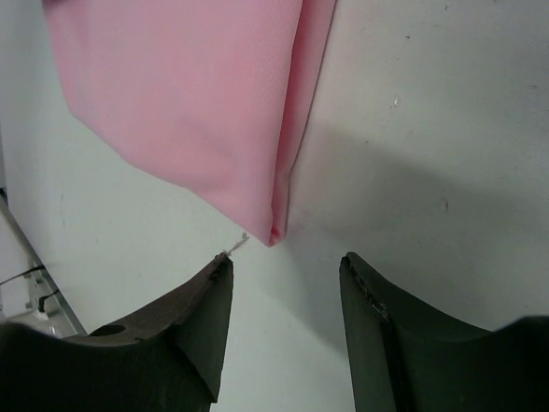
Query: Which would the camera see as farther away: pixel <401, 215> or pixel <344, 391>?
Result: pixel <344, 391>
Query: Compute the depth of pixel <466, 122> in camera coordinates. [cm] Leave out the unit.
Result: 11.5
Query: Pixel <221, 348> vs pixel <333, 113>: is the first one farther from the camera? Answer yes or no.
Result: No
